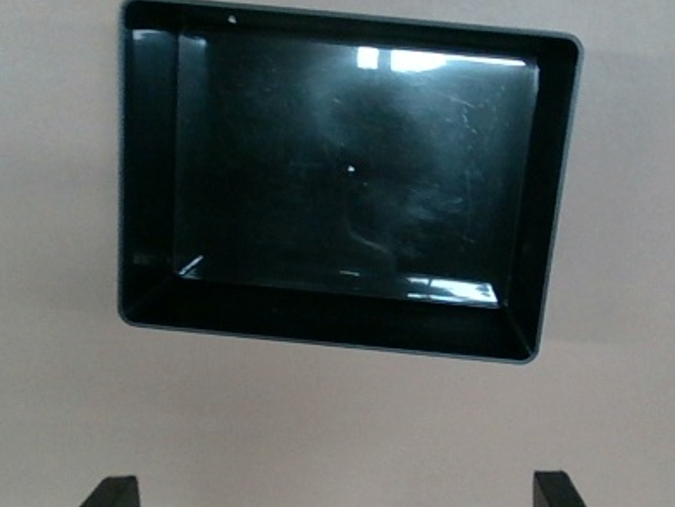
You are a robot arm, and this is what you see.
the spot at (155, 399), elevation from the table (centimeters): 0.0
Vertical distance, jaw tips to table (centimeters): 43.0
